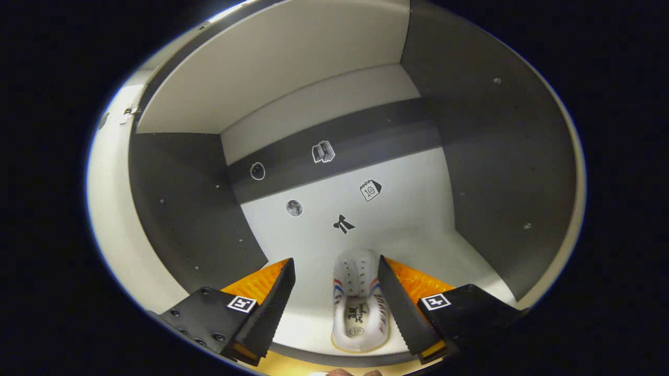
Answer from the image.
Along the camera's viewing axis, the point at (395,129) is 28 centimetres out.
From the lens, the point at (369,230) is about 33 centimetres away.
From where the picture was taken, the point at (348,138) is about 30 centimetres away.
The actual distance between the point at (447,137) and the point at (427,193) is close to 13 centimetres.
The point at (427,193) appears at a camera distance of 29 centimetres.
